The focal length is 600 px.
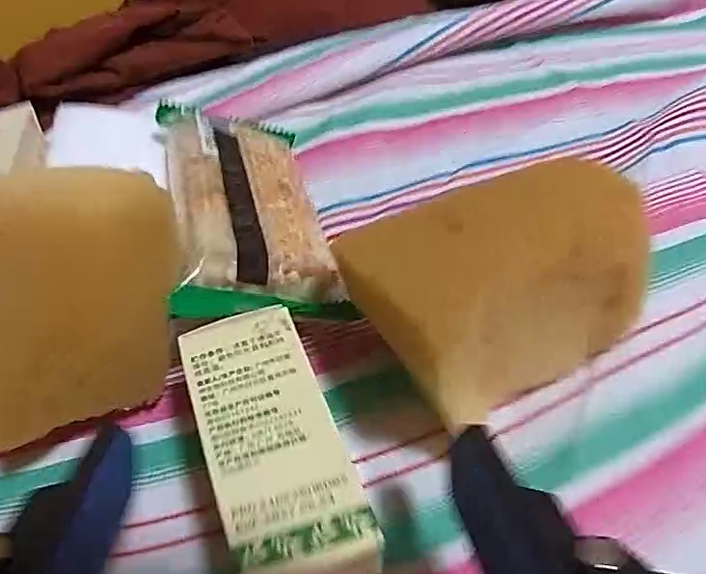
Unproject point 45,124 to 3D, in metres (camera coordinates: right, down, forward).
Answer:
(-0.151, -0.081, 0.259)

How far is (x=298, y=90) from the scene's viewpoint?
0.27m

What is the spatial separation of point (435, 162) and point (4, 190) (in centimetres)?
16.8

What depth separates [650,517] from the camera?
0.14 meters

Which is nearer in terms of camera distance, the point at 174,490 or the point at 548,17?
the point at 174,490

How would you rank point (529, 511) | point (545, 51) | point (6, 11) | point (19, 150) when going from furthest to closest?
point (6, 11)
point (545, 51)
point (19, 150)
point (529, 511)

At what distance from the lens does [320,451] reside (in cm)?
12.6

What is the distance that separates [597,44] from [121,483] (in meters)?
0.34

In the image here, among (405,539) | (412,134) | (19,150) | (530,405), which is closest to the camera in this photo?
(405,539)

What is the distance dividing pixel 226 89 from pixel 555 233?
0.20 meters

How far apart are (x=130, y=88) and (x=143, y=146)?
8.3cm

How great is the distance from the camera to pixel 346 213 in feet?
0.73

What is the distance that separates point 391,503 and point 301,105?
7.58 inches

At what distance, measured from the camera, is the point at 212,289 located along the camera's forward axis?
0.16m

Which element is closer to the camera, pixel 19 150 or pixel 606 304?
pixel 606 304

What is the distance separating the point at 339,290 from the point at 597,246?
78 millimetres

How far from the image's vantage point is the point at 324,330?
7.30 inches

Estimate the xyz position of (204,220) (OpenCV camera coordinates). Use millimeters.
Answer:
(-45, -20, 175)

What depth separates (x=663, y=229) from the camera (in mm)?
207

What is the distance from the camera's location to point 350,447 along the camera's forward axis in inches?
6.24

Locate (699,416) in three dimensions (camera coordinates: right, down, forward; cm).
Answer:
(10.6, 3.9, 15.5)

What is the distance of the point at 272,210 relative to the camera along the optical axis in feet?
0.64

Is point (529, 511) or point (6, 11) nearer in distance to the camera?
point (529, 511)
